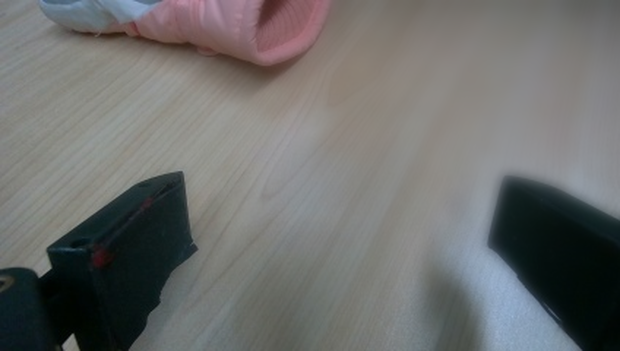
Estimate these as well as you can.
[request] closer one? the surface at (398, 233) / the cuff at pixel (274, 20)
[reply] the surface at (398, 233)
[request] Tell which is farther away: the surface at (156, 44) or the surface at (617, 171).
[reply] the surface at (156, 44)
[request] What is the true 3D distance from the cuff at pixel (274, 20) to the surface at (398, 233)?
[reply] 13.6 centimeters
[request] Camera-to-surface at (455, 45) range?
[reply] 17.7 centimeters
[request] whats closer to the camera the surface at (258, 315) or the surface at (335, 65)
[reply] the surface at (258, 315)
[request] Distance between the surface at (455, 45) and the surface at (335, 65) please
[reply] 6.8 centimeters
